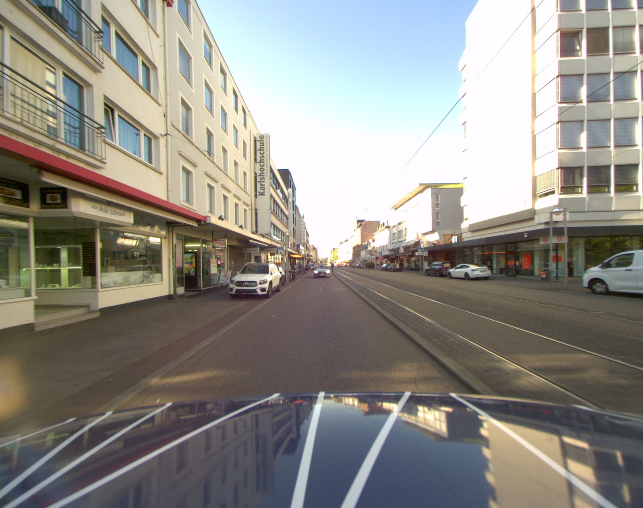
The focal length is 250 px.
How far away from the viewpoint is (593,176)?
18.0 m

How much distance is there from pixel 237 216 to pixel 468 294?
16.9 meters

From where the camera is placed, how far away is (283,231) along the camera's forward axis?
140 feet

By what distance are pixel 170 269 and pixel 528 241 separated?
25396 mm

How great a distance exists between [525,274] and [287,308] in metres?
25.5

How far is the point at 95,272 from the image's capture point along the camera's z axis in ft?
24.3

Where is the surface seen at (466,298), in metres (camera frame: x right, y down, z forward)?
(5.97, 1.86, 10.41)

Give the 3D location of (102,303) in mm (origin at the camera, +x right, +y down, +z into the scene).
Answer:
(-6596, 1504, 7608)

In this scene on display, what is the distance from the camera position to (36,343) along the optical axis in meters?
5.42

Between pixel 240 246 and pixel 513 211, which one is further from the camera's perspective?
pixel 513 211

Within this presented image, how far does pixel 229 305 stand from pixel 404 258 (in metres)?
46.1

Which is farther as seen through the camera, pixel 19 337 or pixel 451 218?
pixel 451 218

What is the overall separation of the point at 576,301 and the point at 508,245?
46.9 ft

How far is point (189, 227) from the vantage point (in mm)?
10254

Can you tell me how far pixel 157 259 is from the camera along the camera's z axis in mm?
10432

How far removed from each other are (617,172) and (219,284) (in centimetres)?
2826

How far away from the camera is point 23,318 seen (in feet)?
18.4

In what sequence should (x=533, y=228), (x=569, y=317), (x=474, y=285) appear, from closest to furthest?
(x=569, y=317), (x=474, y=285), (x=533, y=228)

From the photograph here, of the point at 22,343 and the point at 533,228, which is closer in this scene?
the point at 22,343

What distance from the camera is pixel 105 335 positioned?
5993mm

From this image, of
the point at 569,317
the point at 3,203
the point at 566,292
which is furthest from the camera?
the point at 566,292

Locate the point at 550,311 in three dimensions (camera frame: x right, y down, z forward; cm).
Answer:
(696, 176, 763)

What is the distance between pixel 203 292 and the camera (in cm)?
1401
